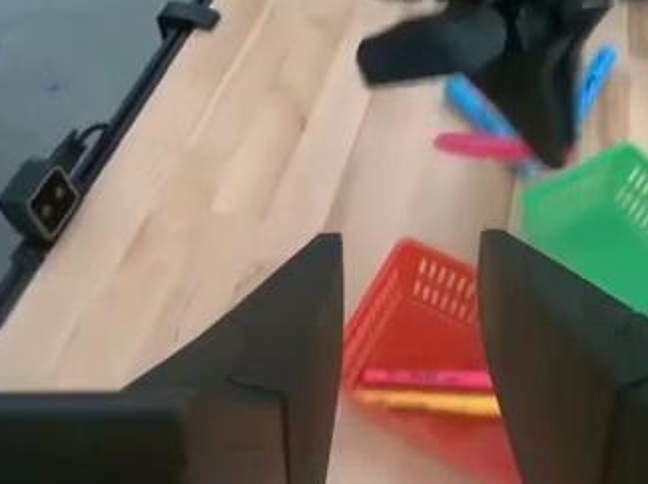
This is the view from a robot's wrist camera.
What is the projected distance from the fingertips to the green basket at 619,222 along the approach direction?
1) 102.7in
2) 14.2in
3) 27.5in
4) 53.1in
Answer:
2
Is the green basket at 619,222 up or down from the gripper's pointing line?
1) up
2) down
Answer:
2
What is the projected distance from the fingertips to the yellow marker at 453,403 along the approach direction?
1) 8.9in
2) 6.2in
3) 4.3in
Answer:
1
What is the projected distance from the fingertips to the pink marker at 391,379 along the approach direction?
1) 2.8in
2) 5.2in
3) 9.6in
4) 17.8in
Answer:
3
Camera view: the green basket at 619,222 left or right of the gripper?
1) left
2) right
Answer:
2
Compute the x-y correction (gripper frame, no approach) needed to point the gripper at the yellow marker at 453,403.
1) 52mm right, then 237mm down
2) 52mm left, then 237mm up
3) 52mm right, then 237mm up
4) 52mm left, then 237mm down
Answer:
1
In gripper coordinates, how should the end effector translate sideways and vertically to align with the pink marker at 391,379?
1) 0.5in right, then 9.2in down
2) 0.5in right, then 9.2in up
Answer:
1
